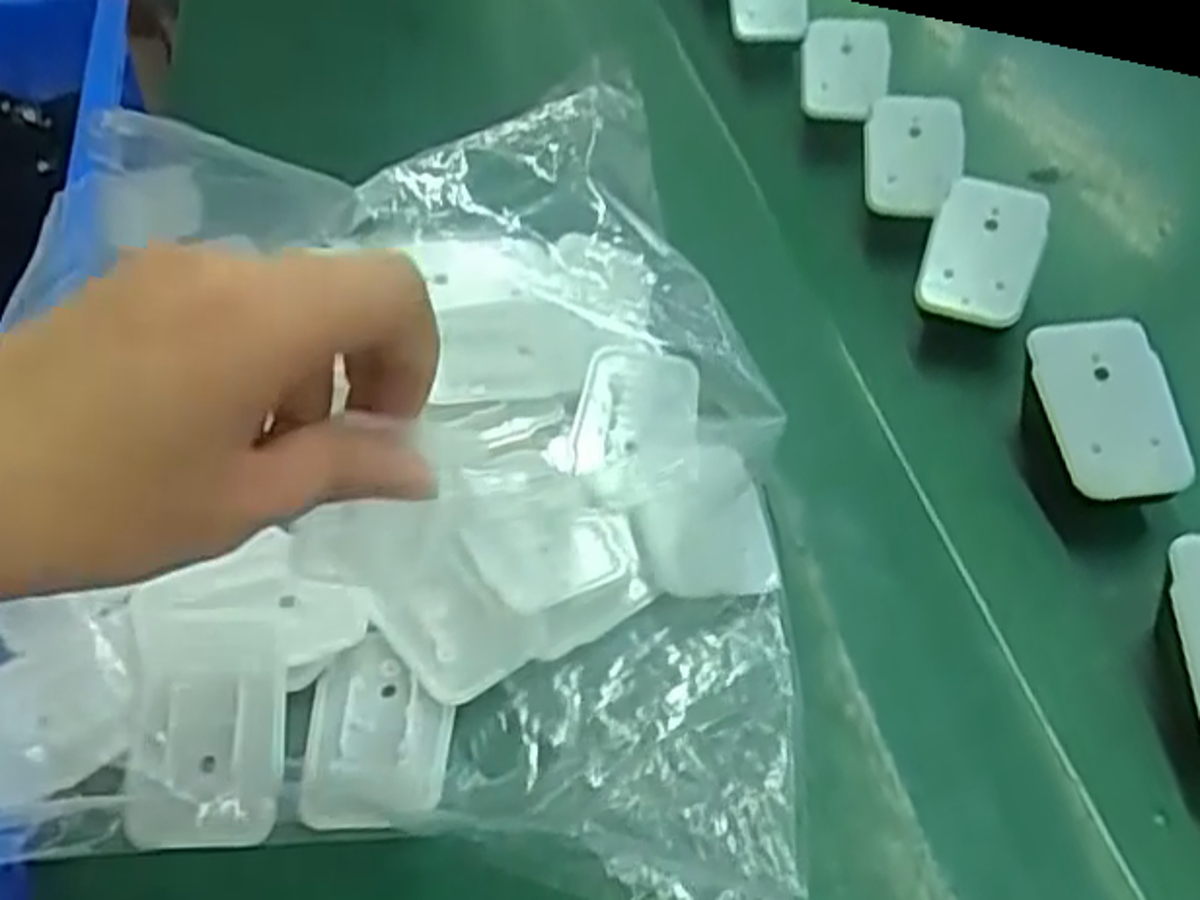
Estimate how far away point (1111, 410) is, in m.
0.39
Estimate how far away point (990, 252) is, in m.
0.45
